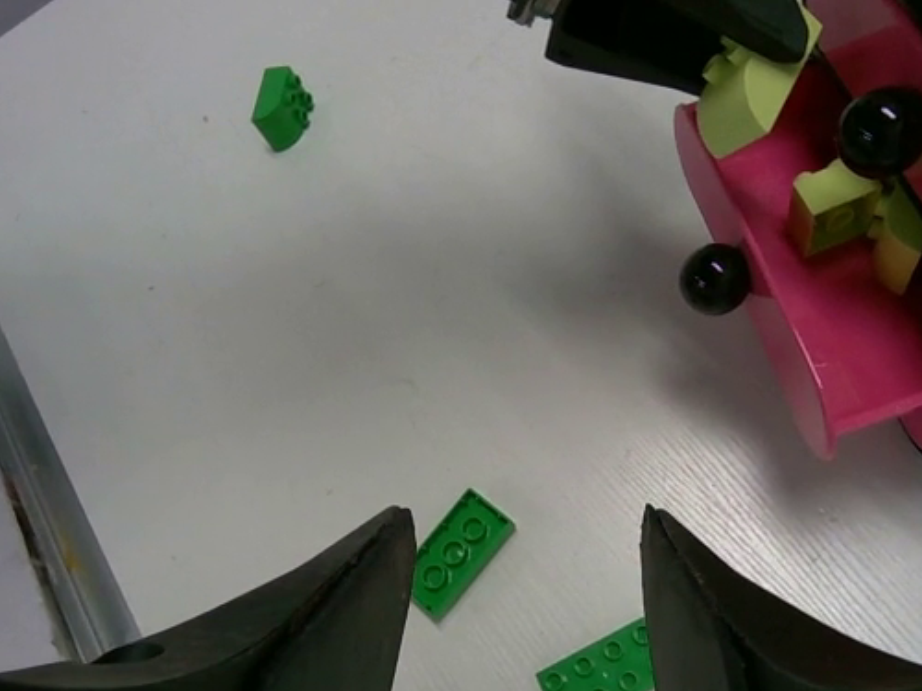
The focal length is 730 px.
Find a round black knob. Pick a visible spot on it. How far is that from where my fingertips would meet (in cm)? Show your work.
Where the fingertips would meet: pixel (526, 526), depth ~ 14.9 cm
Round black knob: pixel (886, 126), depth ~ 24.4 cm
Ahead = object depth - fingertip depth = 24.4 - 14.9 = 9.5 cm
Right of the fingertips ~ 11.8 cm
Down from the fingertips ~ -12.6 cm
Distance = sqrt(ahead**2 + right**2 + down**2) = sqrt(9.5**2 + 11.8**2 + (-12.6)**2) = 19.7 cm
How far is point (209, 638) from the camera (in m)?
0.081
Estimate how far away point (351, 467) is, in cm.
42.0
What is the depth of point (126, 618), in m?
0.416
